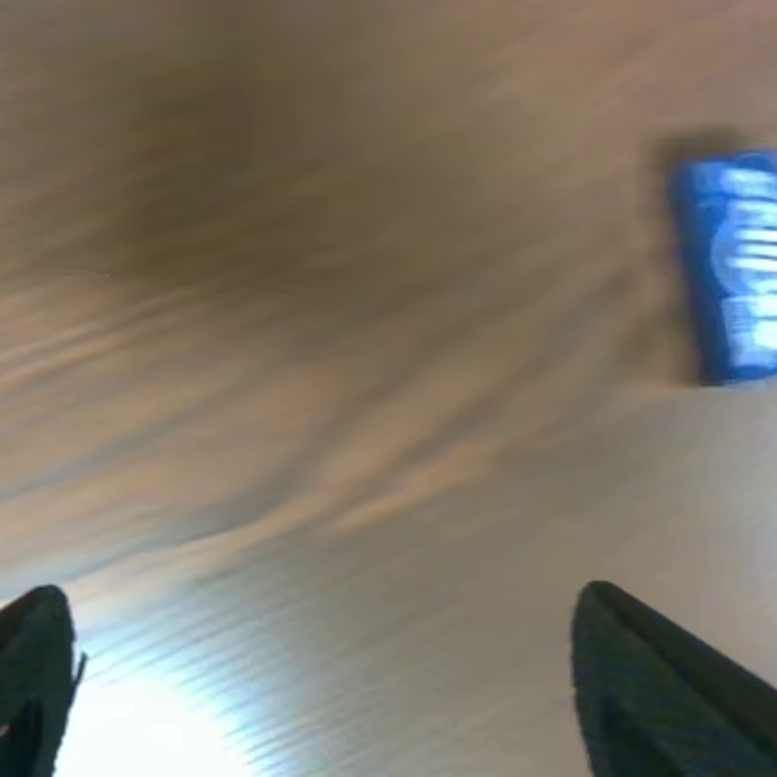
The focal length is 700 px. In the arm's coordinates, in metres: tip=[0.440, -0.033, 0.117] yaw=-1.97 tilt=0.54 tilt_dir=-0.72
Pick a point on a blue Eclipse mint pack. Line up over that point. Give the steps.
Blue Eclipse mint pack: pixel (739, 193)
Going straight down, the gripper lands at: (238, 529)
Error right in the image ~ 0.162 m
Error up in the image ~ 0.112 m
Image right, in the arm's axes = (cos(yaw), sin(yaw)) = (cos(-1.97), sin(-1.97)) = (-0.389, -0.921)
Image up, in the arm's axes = (-sin(yaw), cos(yaw)) = (0.921, -0.389)
Move = error right * image right + error up * image up = 0.162 * (-0.389, -0.921) + 0.112 * (0.921, -0.389) = (0.040, -0.193) m
New position = tip + move = (0.440, -0.033) + (0.040, -0.193) = (0.480, -0.226) m
Distance to move = sqrt(0.040**2 + (-0.193)**2) = 0.197 m
Lined up before moving (within 0.02 m)? 0.197 >= 0.02, so no
